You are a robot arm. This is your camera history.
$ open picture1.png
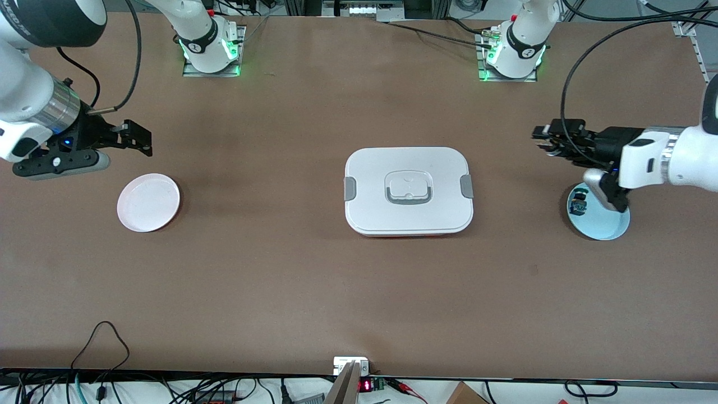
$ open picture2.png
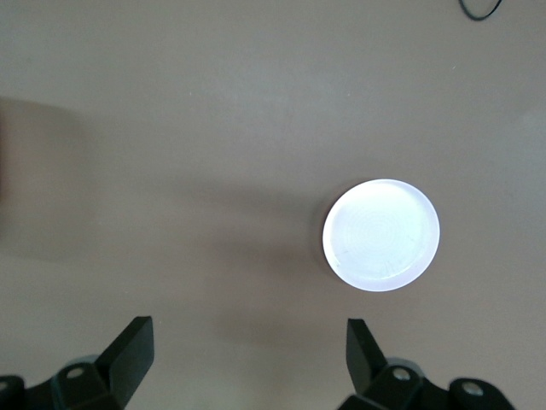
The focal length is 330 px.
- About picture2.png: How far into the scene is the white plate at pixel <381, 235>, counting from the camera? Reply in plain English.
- The depth is 53.7 centimetres.
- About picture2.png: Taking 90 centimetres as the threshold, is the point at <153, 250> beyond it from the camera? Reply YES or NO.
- NO
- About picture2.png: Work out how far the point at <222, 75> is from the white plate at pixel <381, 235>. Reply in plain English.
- They're about 35.4 centimetres apart.
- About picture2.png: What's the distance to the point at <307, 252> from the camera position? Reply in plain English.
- It's about 54.6 centimetres away.
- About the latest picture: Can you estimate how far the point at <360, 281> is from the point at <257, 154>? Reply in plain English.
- Looks like 26.8 centimetres.
